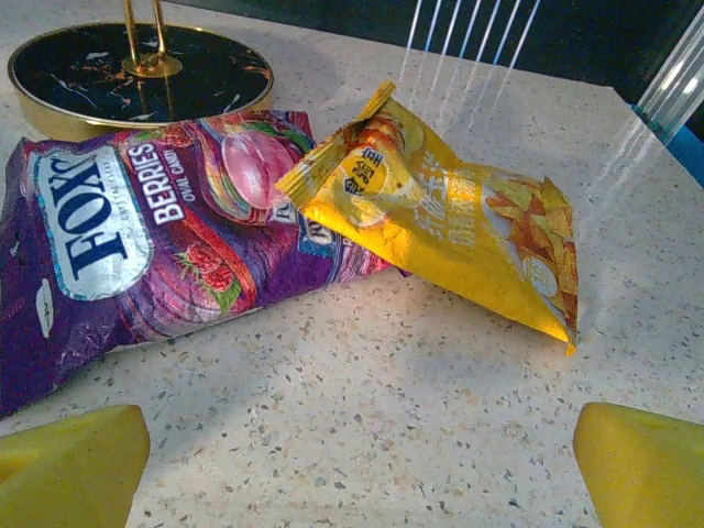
Would the tool's pointing direction hit within 2.3 centimeters of the yellow chip packet seen at 451,226?
Answer: Nope.
Are the gripper fingertips closer than 5 centimeters to the purple candy packet seen at 132,242?
Answer: Nope.
Project the fingertip-to-yellow chip packet seen at 451,226 vector onto the approach axis: how long is it? Give it in centimetres. Leave out the unit.
Answer: 11.6
